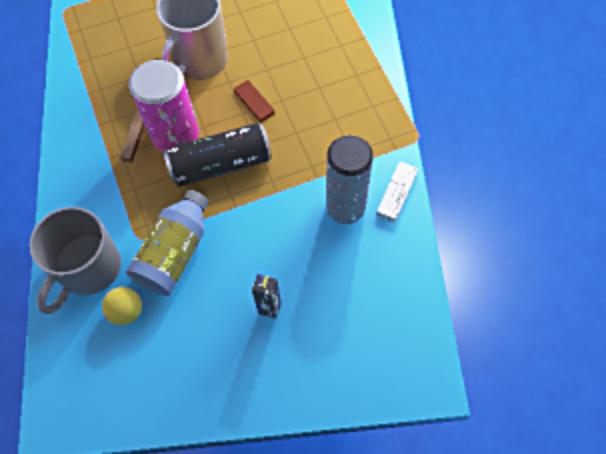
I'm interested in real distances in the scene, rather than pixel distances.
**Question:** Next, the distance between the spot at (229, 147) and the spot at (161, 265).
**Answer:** ~18.0 centimeters

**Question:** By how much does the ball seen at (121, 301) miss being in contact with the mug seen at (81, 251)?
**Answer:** ~1.9 centimeters

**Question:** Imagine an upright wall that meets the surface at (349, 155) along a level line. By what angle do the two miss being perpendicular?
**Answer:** ~0°

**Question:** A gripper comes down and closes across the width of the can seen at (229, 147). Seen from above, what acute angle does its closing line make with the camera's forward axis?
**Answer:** ~18°

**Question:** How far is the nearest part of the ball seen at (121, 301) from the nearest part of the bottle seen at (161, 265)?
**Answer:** ~1.4 centimeters

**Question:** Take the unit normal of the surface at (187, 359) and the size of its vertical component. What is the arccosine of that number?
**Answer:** ~0°

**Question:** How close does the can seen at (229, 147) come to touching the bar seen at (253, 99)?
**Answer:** ~2.6 centimeters

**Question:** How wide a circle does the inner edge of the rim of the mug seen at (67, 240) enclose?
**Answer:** ~8.0 centimeters

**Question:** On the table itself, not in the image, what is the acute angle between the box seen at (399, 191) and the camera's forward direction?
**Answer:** ~27°

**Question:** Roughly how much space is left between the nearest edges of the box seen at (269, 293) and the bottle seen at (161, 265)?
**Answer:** ~10.1 centimeters

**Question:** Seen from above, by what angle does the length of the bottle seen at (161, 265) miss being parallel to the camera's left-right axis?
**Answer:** ~66°

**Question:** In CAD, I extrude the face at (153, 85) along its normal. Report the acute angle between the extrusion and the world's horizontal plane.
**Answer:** ~90°

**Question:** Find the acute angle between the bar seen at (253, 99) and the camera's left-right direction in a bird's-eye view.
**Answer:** ~53°

